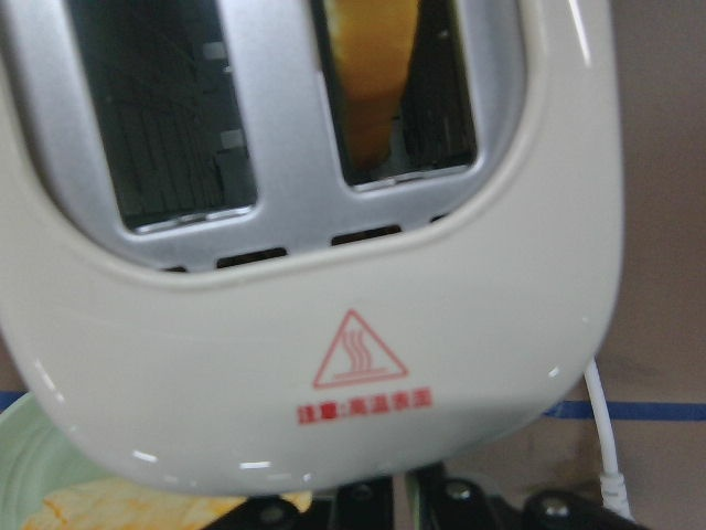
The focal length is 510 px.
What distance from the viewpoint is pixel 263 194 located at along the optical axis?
0.10m

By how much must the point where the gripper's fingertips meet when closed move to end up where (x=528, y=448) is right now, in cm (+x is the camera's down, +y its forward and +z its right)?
(3.8, 10.6, 7.8)

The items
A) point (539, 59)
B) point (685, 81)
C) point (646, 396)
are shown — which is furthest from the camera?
point (646, 396)

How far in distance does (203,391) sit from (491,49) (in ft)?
0.27

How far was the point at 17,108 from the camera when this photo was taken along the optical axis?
0.09 meters

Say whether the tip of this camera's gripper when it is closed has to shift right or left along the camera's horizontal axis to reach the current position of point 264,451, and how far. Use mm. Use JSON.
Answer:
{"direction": "left", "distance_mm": 29}

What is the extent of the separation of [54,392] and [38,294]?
0.064 feet

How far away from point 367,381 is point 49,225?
0.07m

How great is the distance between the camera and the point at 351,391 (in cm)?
9.6

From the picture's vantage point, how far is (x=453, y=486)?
0.375 ft

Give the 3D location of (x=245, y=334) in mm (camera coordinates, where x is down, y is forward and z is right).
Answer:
(13, 95, -21)

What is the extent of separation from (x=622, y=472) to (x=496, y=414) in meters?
0.22

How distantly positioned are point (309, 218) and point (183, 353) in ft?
0.11

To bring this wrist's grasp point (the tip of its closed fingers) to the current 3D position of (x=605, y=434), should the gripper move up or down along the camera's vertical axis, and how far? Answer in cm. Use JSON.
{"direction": "down", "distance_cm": 2.9}

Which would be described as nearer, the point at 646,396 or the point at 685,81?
the point at 685,81

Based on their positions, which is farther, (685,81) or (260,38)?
(685,81)

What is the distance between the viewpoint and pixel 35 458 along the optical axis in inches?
9.61

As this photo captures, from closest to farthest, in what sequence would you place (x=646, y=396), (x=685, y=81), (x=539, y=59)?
(x=539, y=59) < (x=685, y=81) < (x=646, y=396)

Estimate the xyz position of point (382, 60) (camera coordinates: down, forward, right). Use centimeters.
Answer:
(-3.4, 8.6, 0.4)

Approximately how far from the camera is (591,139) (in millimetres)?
94

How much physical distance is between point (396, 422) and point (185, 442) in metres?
0.04

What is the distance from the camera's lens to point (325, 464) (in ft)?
0.33

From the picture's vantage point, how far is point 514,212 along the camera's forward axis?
0.10 m

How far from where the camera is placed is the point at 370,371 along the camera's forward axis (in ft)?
0.32

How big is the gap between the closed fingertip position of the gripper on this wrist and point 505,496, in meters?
0.14

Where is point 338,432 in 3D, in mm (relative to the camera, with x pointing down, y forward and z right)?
(33, 98, -4)
